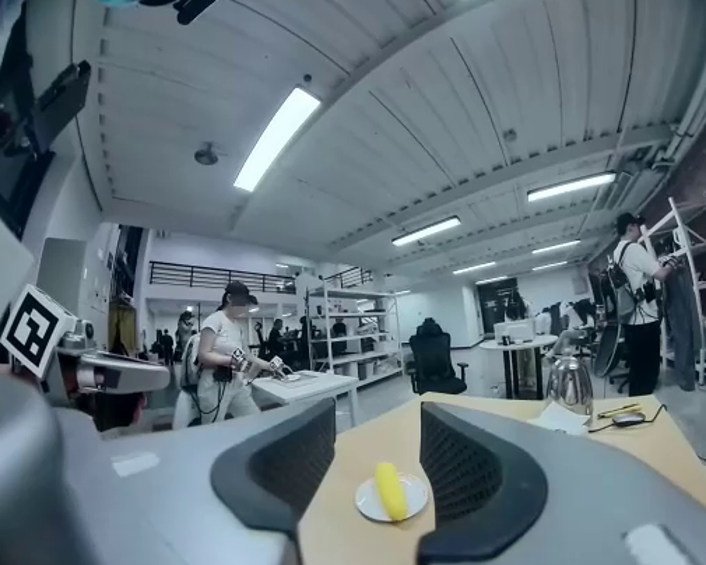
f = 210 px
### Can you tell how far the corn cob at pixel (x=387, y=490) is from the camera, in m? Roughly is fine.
0.30 m

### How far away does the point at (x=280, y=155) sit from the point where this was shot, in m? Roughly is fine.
1.73 m

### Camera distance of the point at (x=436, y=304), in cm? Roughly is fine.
513 cm

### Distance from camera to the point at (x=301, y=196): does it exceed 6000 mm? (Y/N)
N

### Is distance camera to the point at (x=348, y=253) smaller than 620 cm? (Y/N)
Y

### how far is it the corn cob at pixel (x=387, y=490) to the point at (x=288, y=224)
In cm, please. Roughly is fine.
348 cm

